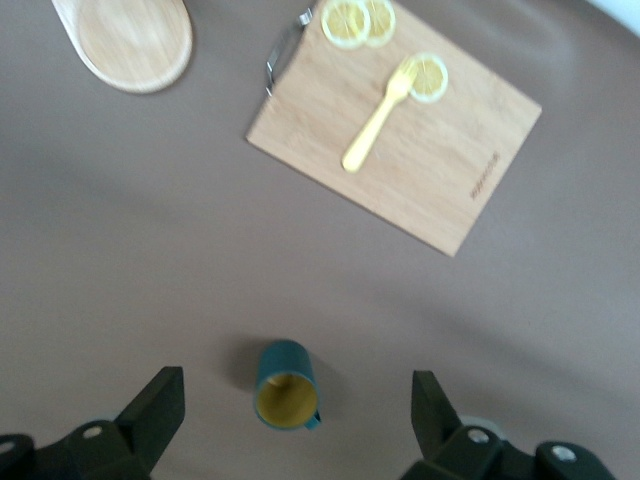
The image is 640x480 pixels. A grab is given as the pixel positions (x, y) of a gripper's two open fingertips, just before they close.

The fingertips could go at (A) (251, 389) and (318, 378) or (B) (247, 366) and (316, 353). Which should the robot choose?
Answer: A

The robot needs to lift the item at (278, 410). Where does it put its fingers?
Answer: [[251, 387], [318, 380]]

